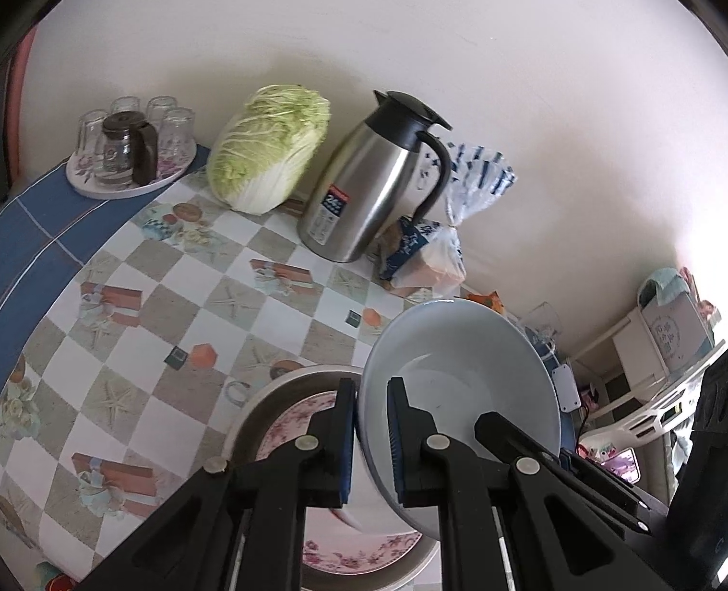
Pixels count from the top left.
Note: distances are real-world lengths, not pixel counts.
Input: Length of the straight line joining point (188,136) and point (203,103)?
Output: Around 0.086 metres.
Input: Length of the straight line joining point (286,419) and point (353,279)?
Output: Around 0.277 metres.
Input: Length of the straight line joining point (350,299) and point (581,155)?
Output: Around 0.511 metres.
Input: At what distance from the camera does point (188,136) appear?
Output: 0.422 metres or so.
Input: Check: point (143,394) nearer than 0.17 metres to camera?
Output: no
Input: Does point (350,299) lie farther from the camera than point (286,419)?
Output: yes
